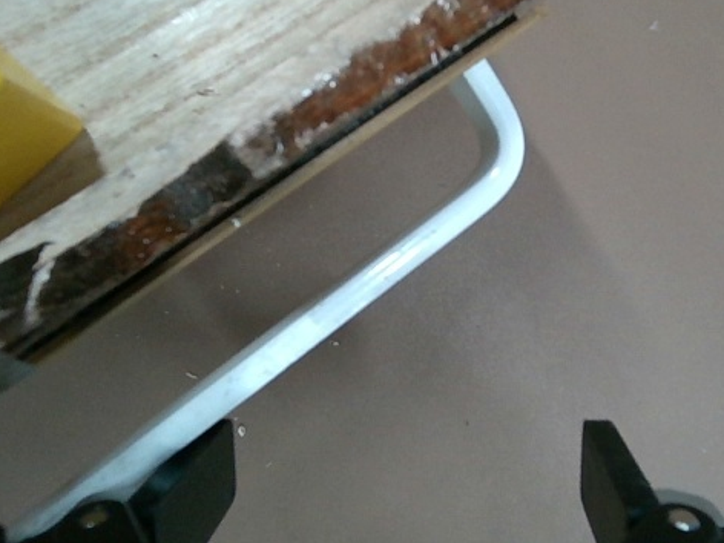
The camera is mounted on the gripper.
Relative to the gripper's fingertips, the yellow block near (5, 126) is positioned 0.072 meters left, 0.086 meters up and 0.046 meters back.
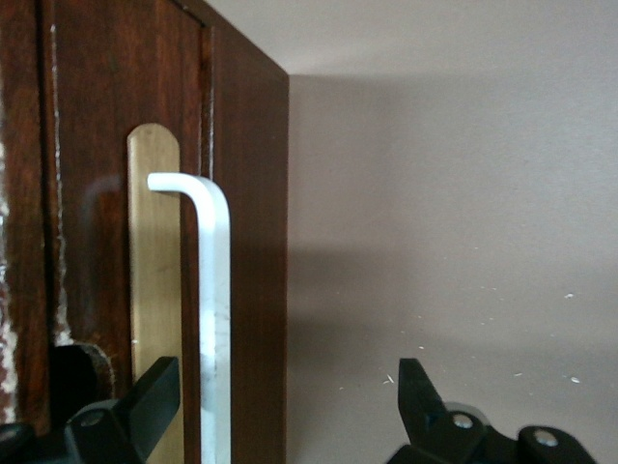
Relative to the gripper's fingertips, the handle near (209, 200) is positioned 0.029 meters left, 0.077 meters up and 0.013 meters back.
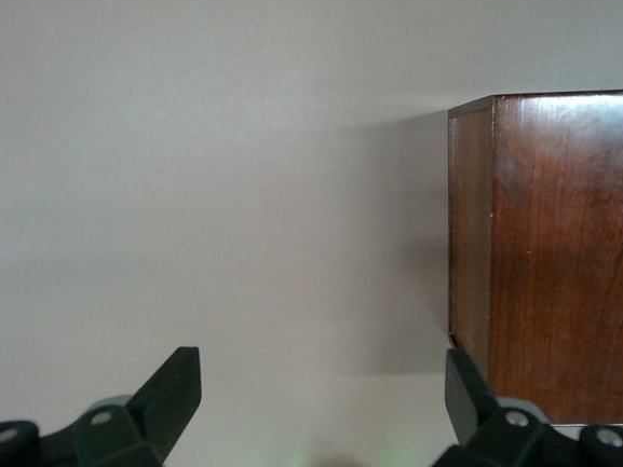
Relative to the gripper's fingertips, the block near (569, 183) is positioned 0.219 meters right, 0.069 meters up and 0.238 meters forward.
